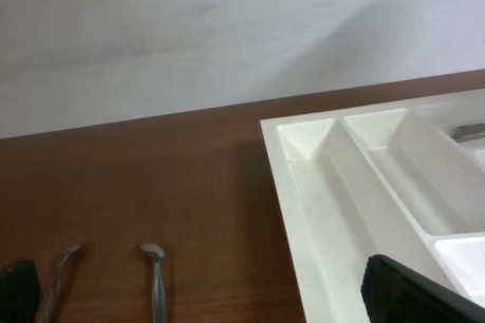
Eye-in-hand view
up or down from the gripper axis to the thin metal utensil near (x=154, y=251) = down
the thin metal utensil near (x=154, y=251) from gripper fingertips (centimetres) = 24.8
